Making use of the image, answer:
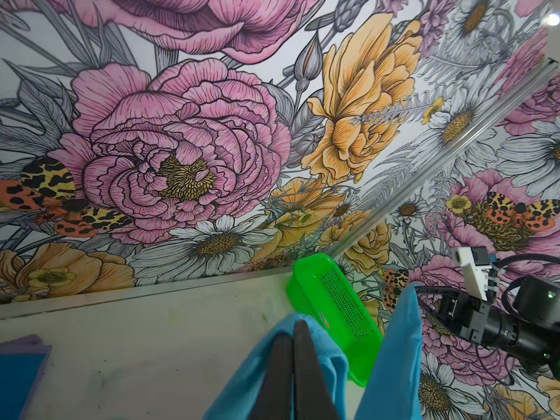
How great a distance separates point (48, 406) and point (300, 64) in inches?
23.27

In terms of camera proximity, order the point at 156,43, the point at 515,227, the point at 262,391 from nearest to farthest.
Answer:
the point at 262,391
the point at 156,43
the point at 515,227

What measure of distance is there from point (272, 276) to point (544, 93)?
3.070 ft

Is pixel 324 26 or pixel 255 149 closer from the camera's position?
pixel 324 26

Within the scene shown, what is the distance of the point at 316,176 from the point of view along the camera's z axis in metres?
0.56

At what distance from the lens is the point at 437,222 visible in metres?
0.76

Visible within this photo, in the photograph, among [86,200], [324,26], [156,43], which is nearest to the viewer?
[156,43]

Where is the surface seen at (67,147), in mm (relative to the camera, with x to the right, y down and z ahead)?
(-248, -68, 289)

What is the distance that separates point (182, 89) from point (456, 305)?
513 millimetres

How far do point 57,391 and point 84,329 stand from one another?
0.09 metres

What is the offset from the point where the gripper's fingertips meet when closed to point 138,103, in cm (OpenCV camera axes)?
(-17.1, -16.5, 18.8)

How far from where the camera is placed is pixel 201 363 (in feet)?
1.73

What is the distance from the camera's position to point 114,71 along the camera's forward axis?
0.826ft

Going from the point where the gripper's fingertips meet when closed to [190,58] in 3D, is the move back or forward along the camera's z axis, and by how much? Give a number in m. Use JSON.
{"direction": "forward", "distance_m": 0.175}

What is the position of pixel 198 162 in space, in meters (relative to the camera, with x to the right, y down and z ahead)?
(-0.129, -0.071, 0.384)

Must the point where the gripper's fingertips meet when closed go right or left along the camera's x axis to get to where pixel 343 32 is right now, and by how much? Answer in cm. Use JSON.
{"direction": "right", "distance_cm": 8.6}

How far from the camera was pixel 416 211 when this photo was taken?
0.80 metres

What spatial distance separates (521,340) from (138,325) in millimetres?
678

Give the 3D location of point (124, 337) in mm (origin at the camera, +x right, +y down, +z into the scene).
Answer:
(-295, 228, 477)

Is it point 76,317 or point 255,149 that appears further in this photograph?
point 76,317

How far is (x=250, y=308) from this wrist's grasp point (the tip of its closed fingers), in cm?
63.3

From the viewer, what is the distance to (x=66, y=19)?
21.0cm

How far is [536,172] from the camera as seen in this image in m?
0.60

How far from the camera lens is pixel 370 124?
49.6 cm

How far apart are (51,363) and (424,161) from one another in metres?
0.98

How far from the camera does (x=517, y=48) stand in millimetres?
508

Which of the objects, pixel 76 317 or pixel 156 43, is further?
pixel 76 317
